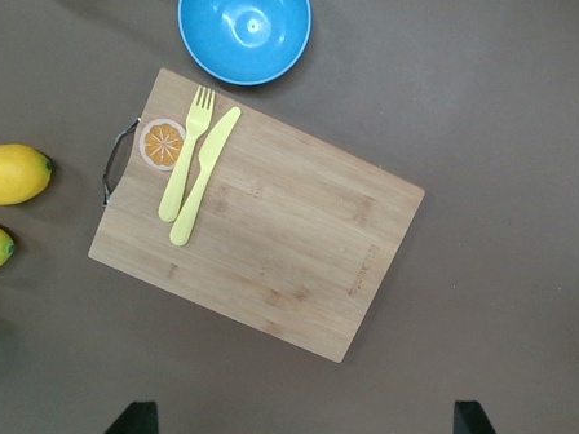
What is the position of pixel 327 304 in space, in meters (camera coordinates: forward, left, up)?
(0.602, -0.047, -0.105)

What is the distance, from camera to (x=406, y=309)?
2.001 ft

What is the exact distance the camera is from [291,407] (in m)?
0.639

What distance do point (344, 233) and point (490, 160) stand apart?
0.194 meters

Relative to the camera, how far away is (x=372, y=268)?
23.26 inches

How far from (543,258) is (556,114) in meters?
0.176

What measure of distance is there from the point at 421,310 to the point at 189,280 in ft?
0.935

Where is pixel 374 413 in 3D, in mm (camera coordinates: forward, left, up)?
(635, -110, -255)

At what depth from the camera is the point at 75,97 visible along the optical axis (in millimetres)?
590

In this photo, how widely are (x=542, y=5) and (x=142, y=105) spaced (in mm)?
467

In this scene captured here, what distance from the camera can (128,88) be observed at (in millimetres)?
585

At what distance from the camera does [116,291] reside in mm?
625

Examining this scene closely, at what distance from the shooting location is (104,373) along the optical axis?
64.4 cm

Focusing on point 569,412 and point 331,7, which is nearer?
point 331,7

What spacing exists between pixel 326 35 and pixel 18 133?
36.7 centimetres

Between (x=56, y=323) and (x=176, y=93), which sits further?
(x=56, y=323)

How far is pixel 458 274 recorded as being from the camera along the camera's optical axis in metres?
0.599

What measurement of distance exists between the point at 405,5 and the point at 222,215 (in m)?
0.315

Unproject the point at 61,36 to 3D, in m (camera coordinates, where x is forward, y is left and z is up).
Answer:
(0.580, 0.250, 0.199)

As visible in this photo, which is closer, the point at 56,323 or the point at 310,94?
the point at 310,94

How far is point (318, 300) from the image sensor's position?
0.601m
